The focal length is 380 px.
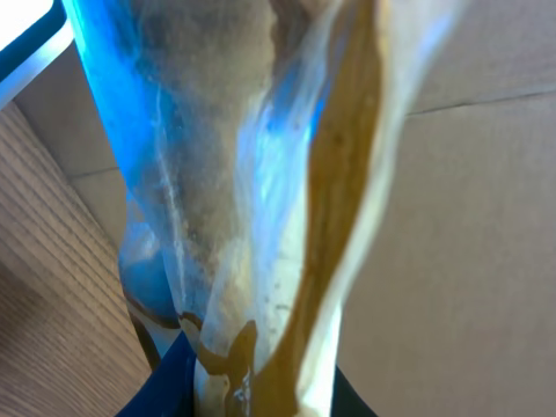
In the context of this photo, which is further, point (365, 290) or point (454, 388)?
point (454, 388)

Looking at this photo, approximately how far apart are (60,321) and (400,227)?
227 millimetres

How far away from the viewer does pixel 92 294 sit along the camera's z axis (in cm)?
24.5

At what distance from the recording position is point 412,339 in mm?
357

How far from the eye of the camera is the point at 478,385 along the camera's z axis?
0.40m

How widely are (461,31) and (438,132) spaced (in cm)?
5.4

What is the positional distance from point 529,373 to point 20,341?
0.44m

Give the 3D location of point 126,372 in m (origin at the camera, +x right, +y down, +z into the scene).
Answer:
(-0.111, 0.121, 0.268)

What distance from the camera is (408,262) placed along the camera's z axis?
289 millimetres

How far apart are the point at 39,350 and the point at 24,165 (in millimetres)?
105

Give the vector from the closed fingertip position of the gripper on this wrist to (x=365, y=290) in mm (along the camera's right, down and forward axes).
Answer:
(78, 33, 219)

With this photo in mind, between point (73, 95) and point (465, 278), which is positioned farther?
point (465, 278)

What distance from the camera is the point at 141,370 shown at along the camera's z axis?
11.32 inches

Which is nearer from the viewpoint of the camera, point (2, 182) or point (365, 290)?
point (2, 182)

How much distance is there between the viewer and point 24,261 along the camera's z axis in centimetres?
19.7

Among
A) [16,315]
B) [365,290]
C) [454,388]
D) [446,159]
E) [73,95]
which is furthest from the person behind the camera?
[454,388]

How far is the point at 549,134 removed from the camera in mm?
215

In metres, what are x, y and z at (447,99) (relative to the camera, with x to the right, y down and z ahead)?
(0.090, -0.058, 0.205)

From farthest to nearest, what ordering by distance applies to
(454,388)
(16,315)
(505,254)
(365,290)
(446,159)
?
(454,388) → (365,290) → (505,254) → (446,159) → (16,315)

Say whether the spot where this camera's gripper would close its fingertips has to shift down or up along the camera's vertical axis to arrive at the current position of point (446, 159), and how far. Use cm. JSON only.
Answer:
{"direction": "up", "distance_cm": 6.4}

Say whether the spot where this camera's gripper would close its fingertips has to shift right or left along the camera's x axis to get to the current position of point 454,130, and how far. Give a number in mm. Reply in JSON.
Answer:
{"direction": "right", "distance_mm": 105}

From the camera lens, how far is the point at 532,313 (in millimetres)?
320

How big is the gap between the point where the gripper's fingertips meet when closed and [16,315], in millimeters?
162

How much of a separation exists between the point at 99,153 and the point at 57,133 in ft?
0.09

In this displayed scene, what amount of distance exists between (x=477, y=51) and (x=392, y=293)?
0.19 metres

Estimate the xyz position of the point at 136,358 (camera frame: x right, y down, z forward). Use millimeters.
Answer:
(-109, 115, 281)

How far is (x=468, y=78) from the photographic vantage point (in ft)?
0.65
